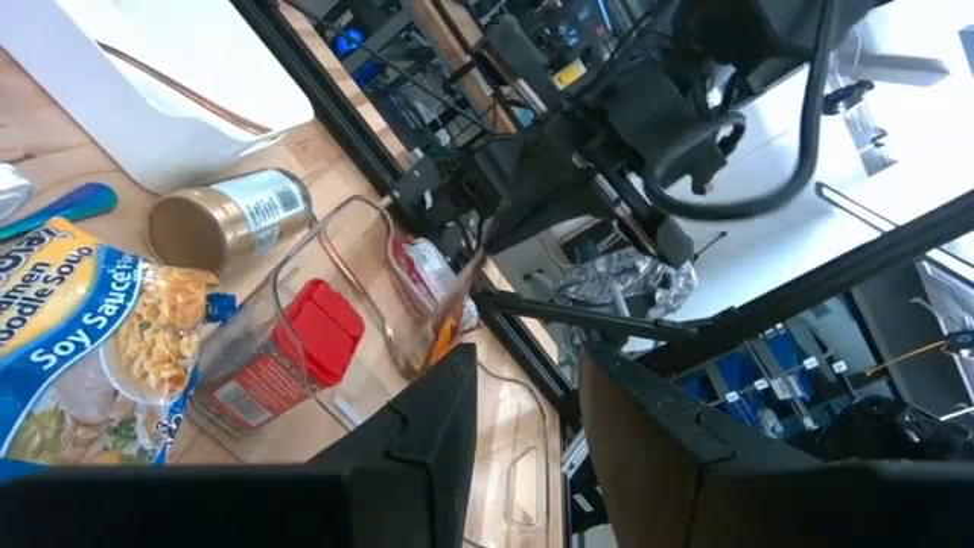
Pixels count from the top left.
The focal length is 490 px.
<question>How far is the packet near [102, 312] from the end effector fingertips (cm)? Digits only.</question>
<answer>21.7</answer>
